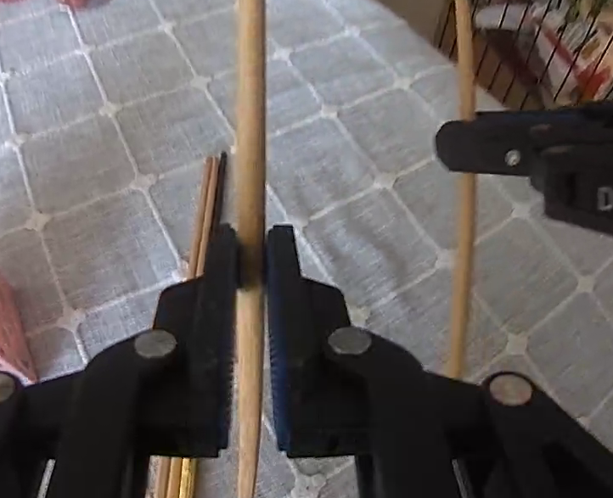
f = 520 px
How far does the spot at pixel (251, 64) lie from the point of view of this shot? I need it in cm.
In this image, the depth of the spot at pixel (251, 64) is roughly 13 cm.

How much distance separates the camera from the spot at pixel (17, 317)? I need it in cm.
The spot at pixel (17, 317) sits 26 cm from the camera.

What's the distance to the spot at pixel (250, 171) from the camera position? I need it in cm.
The spot at pixel (250, 171) has a depth from the camera of 13 cm.

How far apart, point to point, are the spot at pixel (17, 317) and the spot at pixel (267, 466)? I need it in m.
A string stretched from the spot at pixel (17, 317) to the spot at pixel (267, 466) would measure 0.16 m.

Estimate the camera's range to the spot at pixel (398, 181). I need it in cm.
The range from the camera to the spot at pixel (398, 181) is 35 cm.

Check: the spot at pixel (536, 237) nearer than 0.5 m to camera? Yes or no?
yes

